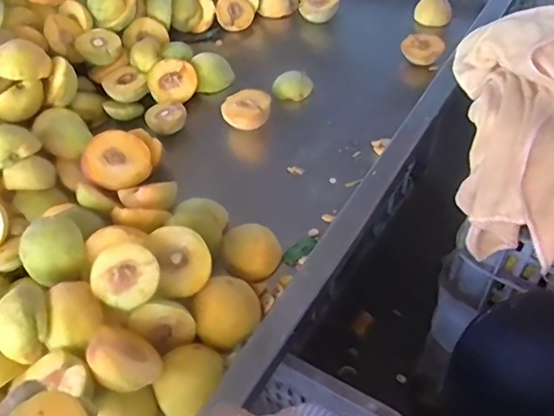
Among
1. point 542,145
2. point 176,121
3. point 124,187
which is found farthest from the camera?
point 176,121

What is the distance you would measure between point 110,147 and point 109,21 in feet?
0.817

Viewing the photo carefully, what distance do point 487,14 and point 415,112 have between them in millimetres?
267

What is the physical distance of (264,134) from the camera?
690 millimetres

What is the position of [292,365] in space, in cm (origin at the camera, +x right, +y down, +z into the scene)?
(1.7, 17.3, 57.9)

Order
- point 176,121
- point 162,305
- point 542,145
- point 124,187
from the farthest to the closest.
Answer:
1. point 176,121
2. point 124,187
3. point 162,305
4. point 542,145

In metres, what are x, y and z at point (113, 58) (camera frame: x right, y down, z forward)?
(-0.217, -0.199, 0.699)

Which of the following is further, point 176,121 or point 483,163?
point 176,121

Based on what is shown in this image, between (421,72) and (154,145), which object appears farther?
(421,72)

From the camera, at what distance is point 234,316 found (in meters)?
0.467

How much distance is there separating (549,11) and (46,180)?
513mm

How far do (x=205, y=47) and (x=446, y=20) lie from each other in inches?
14.05

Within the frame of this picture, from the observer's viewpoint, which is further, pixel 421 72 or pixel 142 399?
pixel 421 72

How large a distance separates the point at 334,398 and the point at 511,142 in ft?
1.066

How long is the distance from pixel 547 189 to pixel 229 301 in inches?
11.06

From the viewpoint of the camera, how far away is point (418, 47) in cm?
71.3

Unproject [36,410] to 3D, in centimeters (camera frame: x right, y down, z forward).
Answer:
(-13.6, 11.5, 29.8)

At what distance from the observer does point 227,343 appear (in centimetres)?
46.2

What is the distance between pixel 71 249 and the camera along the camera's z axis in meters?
0.473

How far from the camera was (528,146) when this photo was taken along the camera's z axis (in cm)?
40.3

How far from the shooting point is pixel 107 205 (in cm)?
54.4

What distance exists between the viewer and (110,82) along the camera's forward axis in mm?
696

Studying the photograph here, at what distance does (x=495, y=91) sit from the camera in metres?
0.440
